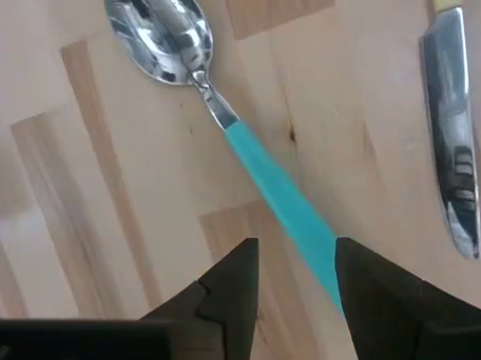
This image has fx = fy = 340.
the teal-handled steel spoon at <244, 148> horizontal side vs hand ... left
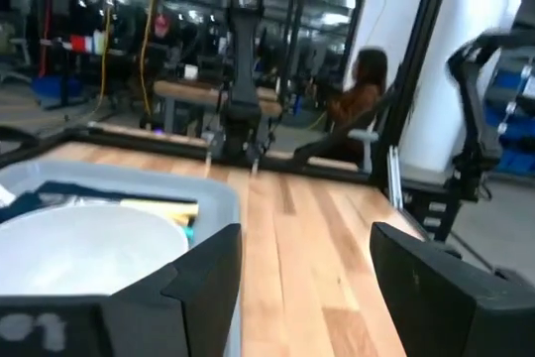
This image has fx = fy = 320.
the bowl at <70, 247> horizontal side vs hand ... left
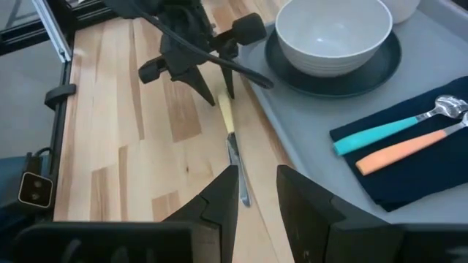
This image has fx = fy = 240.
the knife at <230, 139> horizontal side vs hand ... left
